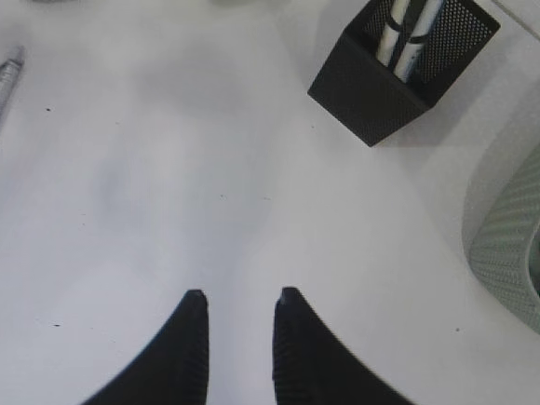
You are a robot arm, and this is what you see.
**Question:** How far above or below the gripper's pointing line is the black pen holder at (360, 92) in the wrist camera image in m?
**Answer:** 0.014 meters up

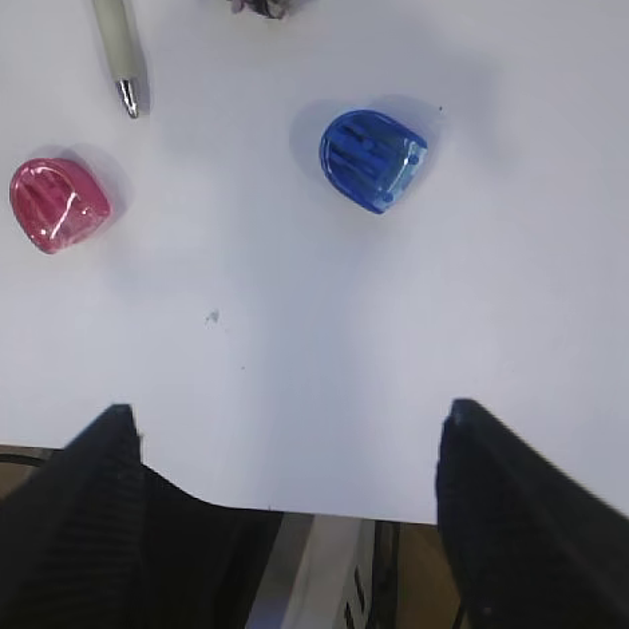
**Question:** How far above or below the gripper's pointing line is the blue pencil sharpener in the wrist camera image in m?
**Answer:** 0.010 meters up

